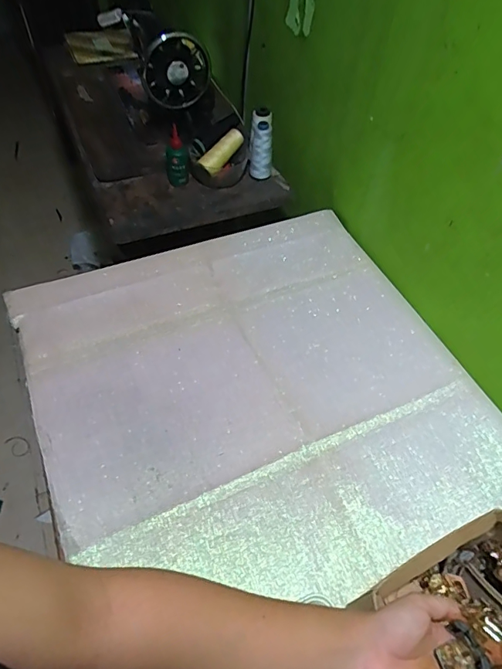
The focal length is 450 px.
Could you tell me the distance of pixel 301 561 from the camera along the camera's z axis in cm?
52.1

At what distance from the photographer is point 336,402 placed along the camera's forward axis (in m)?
0.652

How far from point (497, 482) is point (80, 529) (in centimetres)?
52.4

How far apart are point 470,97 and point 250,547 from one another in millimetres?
595

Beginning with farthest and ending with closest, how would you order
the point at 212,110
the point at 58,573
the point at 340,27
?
the point at 212,110 > the point at 340,27 > the point at 58,573

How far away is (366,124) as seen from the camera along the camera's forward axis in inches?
30.21

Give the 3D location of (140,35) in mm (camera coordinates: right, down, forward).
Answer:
(-281, -764, 1155)

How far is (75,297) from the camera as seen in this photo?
0.742 metres

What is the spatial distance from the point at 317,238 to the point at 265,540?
0.541 m

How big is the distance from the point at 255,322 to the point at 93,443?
303mm

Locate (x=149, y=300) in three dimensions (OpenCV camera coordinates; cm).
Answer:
(-17.2, -5.7, 76.4)

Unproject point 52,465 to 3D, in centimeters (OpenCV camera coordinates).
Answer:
(-25.4, 16.7, 57.8)

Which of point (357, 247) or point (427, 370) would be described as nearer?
point (427, 370)

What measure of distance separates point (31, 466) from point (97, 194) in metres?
0.857

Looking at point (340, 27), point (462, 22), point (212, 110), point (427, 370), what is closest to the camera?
point (462, 22)

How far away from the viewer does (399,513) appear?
0.560 metres

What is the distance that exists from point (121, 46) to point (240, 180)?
0.698m

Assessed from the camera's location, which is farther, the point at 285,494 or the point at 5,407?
the point at 5,407

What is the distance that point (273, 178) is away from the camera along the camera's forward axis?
100.8 centimetres

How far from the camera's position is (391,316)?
751 mm

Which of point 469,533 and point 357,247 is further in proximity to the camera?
point 357,247

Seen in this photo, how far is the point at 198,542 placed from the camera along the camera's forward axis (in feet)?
1.733

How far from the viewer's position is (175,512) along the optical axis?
54.7 centimetres
